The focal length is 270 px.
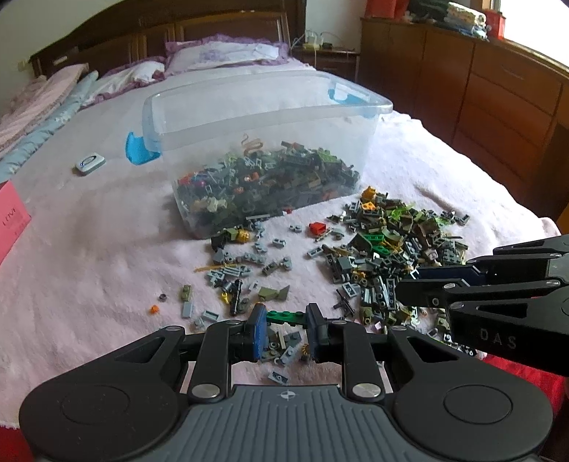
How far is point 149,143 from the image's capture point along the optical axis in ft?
0.699

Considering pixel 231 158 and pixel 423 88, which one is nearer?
pixel 231 158

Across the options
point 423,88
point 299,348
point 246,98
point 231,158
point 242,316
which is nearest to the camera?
point 299,348

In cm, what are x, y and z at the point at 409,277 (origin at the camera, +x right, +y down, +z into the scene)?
(12.4, 4.6, 25.0)

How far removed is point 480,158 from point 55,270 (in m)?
1.590

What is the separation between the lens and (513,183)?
0.922m

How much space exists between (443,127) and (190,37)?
1674 mm

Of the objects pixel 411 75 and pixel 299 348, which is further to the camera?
pixel 411 75

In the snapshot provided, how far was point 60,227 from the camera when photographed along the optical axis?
332 mm

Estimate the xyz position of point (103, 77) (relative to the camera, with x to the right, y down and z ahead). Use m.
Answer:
(-1.181, -1.025, 1.281)

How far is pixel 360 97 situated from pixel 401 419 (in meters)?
0.378

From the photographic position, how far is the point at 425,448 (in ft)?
0.116

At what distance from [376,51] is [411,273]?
6.621 feet

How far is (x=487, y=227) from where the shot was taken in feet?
1.045

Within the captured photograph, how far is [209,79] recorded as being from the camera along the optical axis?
107.3 cm

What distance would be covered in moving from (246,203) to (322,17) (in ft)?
6.854

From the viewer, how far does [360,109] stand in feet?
0.876

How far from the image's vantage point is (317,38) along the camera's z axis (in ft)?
5.142

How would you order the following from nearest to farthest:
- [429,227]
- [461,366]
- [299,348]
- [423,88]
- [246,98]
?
[461,366] < [299,348] < [429,227] < [246,98] < [423,88]

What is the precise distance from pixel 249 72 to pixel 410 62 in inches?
40.03

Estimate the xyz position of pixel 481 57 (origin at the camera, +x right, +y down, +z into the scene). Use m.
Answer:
(0.939, -0.859, 0.857)

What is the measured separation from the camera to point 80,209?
36.4cm

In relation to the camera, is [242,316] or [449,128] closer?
[242,316]
